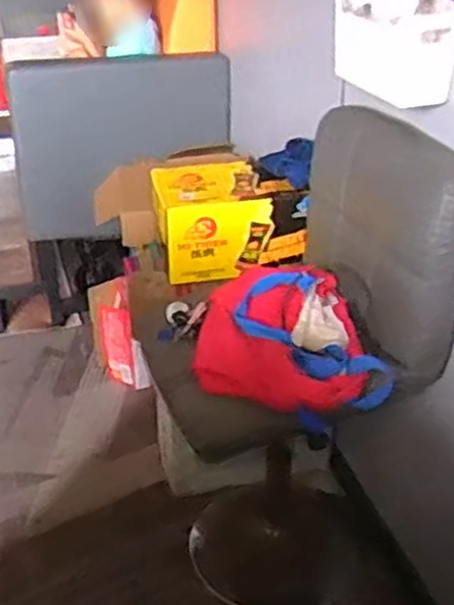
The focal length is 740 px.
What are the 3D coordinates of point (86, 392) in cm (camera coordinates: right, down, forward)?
(-35.9, 22.9, 186.5)

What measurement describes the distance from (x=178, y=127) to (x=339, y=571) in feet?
3.63

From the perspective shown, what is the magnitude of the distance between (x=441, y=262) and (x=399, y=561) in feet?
1.99

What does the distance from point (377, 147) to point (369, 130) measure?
0.03 meters

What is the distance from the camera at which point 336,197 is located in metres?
1.23

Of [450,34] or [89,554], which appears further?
[89,554]

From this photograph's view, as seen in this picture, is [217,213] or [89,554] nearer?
[217,213]

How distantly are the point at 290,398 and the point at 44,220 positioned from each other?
3.779 ft

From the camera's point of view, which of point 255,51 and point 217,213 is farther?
point 255,51

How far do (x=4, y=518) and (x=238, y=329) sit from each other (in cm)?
74.1

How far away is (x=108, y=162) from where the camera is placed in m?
1.90

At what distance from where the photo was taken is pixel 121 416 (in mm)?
1812

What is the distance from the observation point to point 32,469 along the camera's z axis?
1.69 m

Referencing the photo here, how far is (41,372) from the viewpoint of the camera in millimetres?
1913

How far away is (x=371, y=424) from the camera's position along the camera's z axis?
47.68 inches

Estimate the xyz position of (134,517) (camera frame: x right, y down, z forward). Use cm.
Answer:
(-21.4, 49.6, 166.2)

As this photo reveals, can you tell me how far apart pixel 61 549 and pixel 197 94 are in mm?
1109

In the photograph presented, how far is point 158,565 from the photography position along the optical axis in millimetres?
1660

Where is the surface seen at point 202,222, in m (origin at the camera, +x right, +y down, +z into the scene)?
(-0.046, -0.147, 1.397)

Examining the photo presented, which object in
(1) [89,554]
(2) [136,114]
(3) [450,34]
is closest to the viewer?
(3) [450,34]

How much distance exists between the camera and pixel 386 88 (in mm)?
1118

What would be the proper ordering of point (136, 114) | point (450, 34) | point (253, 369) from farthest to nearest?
point (136, 114) > point (253, 369) > point (450, 34)

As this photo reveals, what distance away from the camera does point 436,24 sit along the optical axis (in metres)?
0.98
